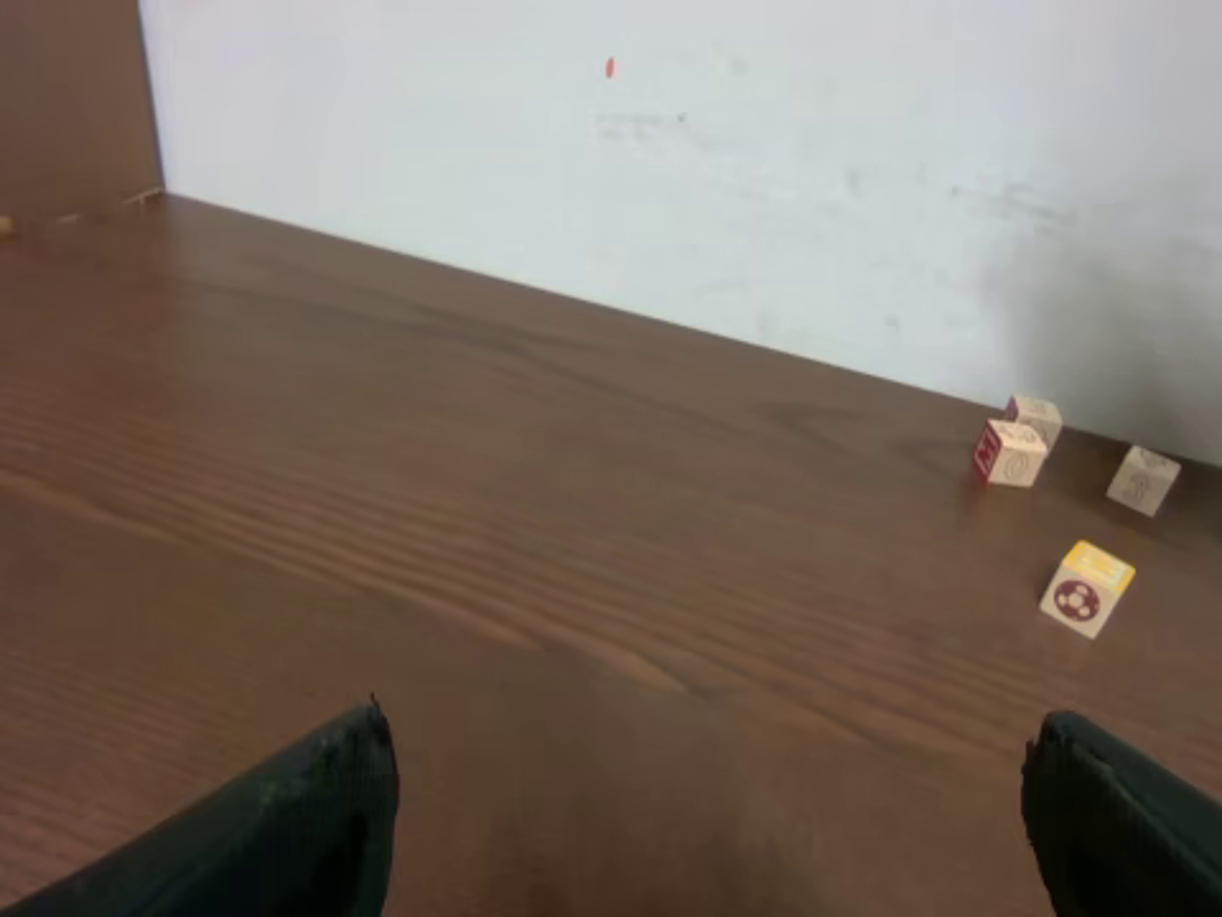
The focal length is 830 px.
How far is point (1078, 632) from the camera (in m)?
0.406
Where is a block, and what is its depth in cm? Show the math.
Position in the image: (1090, 584)
Endpoints: (1067, 623), (1106, 554)
Apparent size = √((1106 − 1067)² + (623 − 554)²) = 79 px
Real size ≈ 3.9 cm
Depth = focal length × real size / apparent size = 830 × 3.9 / 79 = 41.0 cm
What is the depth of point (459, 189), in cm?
61.5
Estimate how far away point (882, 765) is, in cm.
31.5
